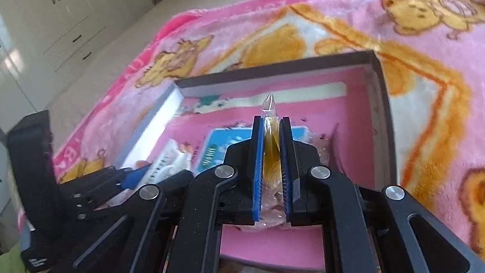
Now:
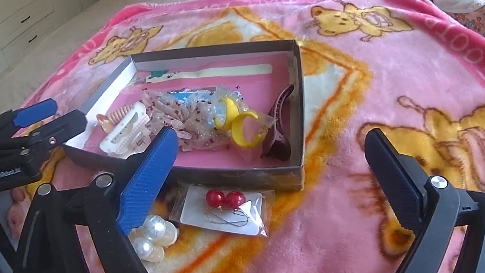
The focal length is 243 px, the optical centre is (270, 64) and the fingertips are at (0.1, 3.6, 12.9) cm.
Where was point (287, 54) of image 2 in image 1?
[364, 68]
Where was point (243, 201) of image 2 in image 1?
out of view
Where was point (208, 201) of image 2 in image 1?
out of view
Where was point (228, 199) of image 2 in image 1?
out of view
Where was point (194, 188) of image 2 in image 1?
[250, 272]
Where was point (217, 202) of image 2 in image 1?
out of view
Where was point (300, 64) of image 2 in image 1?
[383, 82]
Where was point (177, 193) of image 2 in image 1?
out of view
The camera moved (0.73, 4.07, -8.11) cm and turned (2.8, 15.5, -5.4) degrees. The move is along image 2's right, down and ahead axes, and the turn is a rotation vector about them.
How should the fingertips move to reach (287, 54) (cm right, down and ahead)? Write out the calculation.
Match in image 1: (364, 68)
Lens distortion: small
Without the rotation = (364, 68) rotated by (-2.8, -15.5, 5.4) degrees = (293, 85)
Shift in y = 85 - 54 = 31 px
Pixels from centre = 85 - 64 = 21 px
Depth = (focal length * move down - pixels from centre * move ahead) / shift = (243 * 4.07 - 21 * (-8.11)) / 31 = (989.01 - (-170.31)) / 31 = 1159.32 / 31 = 37.4 cm
Right of the camera = (x - centre x) * depth / focal length = (287 - 270) * 37.4 / 243 = 2.6 cm
Down from the camera = (y - centre y) * depth / focal length = (54 - 64) * 37.4 / 243 = -1.5 cm
Offset = (right, down, depth) - fingertips = (2.6, -1.5, 37.4) - (0.1, 3.6, 12.9) = (2.5, -5.1, 24.5) cm
Between the fingers? no
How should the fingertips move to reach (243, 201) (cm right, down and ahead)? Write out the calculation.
Match in image 1: out of view, so can't triangulate
Depth: about 17.6 cm
Right of the camera: about -2.2 cm
Down from the camera: about 11.2 cm
Offset = (right, down, depth) - fingertips = (-2.2, 11.2, 17.6) - (0.1, 3.6, 12.9) = (-2.3, 7.6, 4.7) cm
Between the fingers? no
